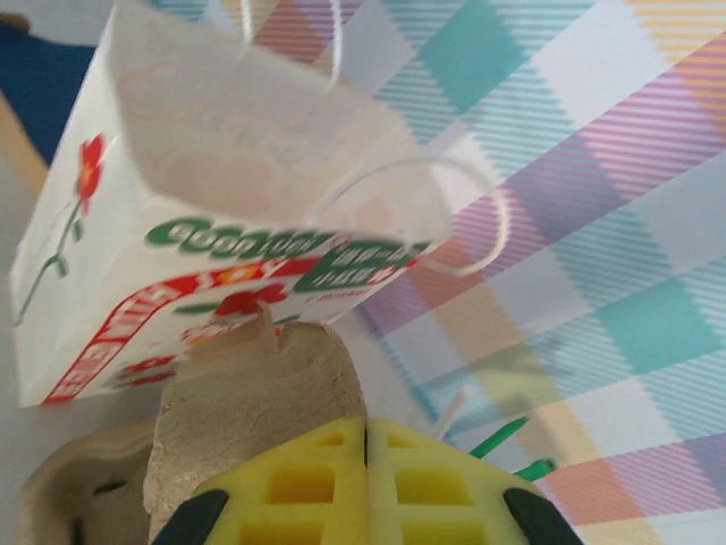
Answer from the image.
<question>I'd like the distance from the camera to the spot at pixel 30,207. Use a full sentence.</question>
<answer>Measured from the camera, the spot at pixel 30,207 is 390 millimeters away.</answer>
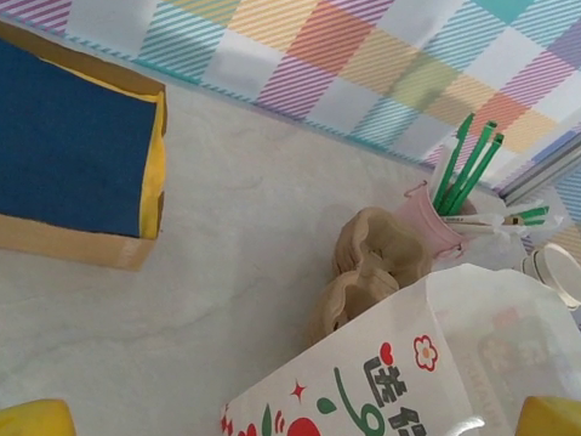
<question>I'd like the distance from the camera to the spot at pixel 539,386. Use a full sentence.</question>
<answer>Measured from the camera, the spot at pixel 539,386 is 285 millimeters away.</answer>
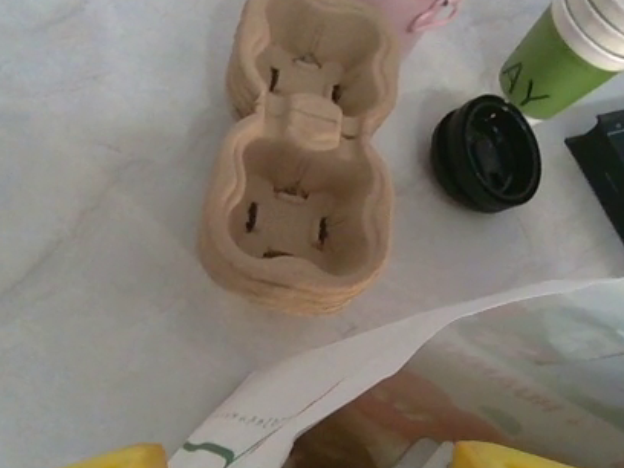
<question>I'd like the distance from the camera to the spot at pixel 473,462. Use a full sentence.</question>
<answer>Measured from the camera, the spot at pixel 473,462 is 81 millimeters away.</answer>
